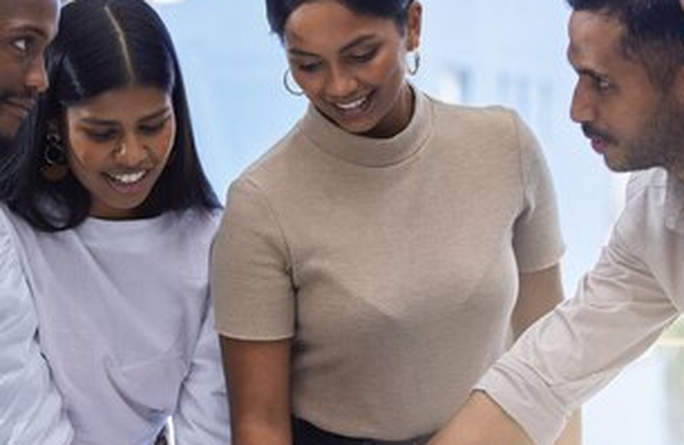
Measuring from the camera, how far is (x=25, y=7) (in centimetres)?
231

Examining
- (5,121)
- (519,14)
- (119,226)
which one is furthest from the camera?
(519,14)

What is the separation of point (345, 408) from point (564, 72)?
71.8 inches

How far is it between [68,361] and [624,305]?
2.61ft

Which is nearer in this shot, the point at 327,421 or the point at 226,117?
the point at 327,421

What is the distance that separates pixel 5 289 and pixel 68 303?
0.40ft

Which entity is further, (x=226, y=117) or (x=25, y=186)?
(x=226, y=117)

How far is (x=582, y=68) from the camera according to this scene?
7.88 ft

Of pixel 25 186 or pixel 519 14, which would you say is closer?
pixel 25 186

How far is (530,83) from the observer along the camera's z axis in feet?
14.5

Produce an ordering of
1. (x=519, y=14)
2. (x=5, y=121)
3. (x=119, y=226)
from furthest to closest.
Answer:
(x=519, y=14) > (x=119, y=226) > (x=5, y=121)

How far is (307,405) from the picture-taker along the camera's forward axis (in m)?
2.75

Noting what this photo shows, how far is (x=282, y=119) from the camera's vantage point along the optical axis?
4.55 meters

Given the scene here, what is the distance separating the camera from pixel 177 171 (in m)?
2.78

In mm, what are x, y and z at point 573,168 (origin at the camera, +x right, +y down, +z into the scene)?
(537, -124, 4369)

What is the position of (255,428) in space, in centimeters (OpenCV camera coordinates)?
(-12, 29, 264)

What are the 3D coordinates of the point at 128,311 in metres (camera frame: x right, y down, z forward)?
(-0.31, 0.13, 2.73)

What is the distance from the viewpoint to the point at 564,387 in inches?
101

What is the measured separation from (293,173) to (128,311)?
0.32 m

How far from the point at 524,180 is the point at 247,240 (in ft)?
1.48

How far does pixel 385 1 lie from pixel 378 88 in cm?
12

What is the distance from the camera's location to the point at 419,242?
9.06 feet

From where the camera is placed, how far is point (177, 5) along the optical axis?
4561 millimetres
